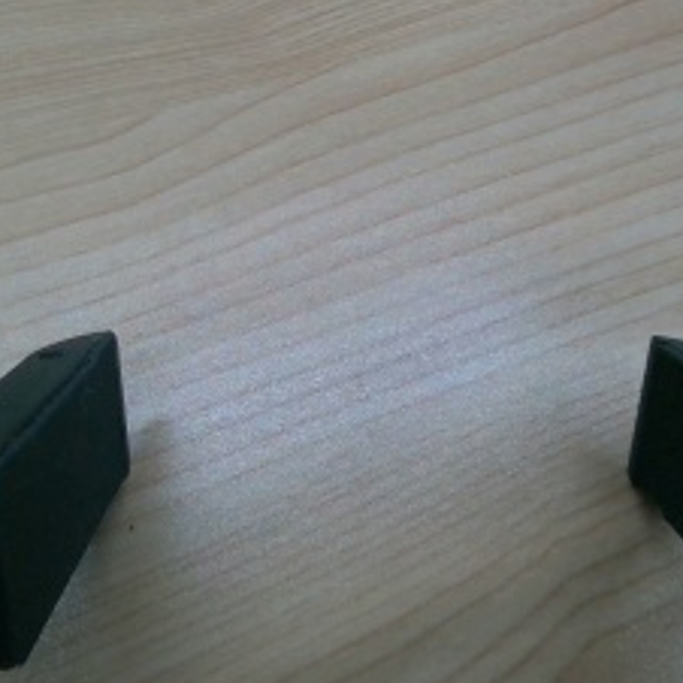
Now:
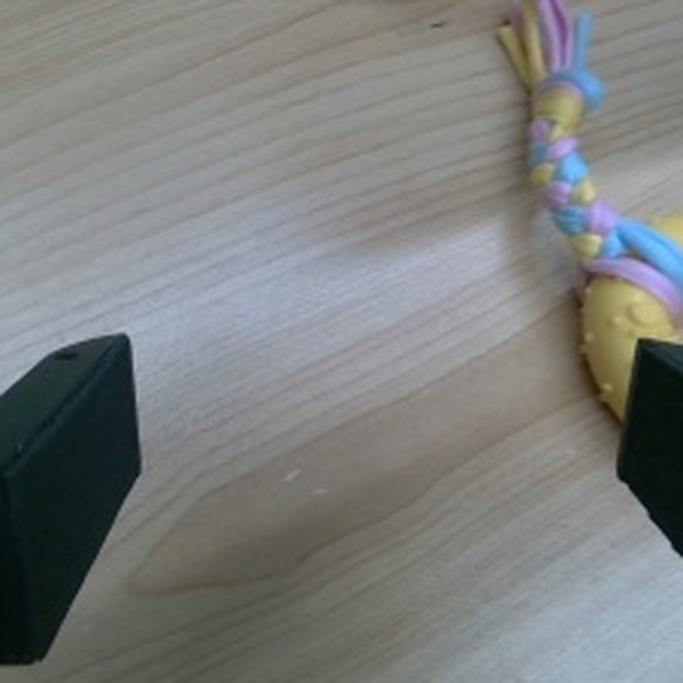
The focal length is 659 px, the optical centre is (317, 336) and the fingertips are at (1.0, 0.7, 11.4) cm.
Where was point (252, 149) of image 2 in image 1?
[588, 151]
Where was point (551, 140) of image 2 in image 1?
out of view
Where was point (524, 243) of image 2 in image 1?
out of view
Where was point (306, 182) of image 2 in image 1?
[669, 194]
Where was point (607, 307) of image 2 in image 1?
out of view
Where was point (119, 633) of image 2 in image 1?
out of view
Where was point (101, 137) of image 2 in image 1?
[393, 131]
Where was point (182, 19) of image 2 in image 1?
[478, 4]
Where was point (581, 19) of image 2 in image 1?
out of view
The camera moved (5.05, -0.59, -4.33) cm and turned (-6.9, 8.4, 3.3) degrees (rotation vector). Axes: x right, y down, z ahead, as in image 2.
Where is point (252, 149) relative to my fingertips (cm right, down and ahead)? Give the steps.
Match in image 1: (588, 151)
Lens distortion: small
Corrected for the turn = (588, 151) rotated by (6.9, -8.4, -3.3) degrees = (477, 60)
Shift in x = 477 − 252 = 225 px
Pixels from centre = 477 − 317 = 160 px
Depth = (focal length × move right − pixels from centre × move ahead) ÷ shift = (659 × 5.05 − 160 × (-4.33)) ÷ 225 = (3327.95 − (-692.8)) ÷ 225 = 4020.75 ÷ 225 = 17.9 cm
Right of the camera = (x − centre x) × depth ÷ focal length = (252 − 317) × 17.9 ÷ 659 = -1.8 cm
Down from the camera = (y − centre y) × depth ÷ focal length = (149 − 336) × 17.9 ÷ 659 = -5.1 cm
From the fingertips = (right, down, depth) − fingertips = (-1.8, -5.1, 17.9) − (1.0, 0.7, 11.4) = (-2.8, -5.8, 6.5) cm
Between the fingers? no
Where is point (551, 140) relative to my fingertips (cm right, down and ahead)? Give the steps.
Match in image 1: out of view, so can't triangulate
Depth ≈ 17.1 cm
Right of the camera = (x − centre x) × depth ÷ focal length = (551 − 317) × 17.1 ÷ 659 = 6.1 cm
Down from the camera = (y − centre y) × depth ÷ focal length = (140 − 336) × 17.1 ÷ 659 = -5.1 cm
From the fingertips = (right, down, depth) − fingertips = (6.1, -5.1, 17.1) − (1.0, 0.7, 11.4) = (5.1, -5.8, 5.7) cm
Between the fingers? no
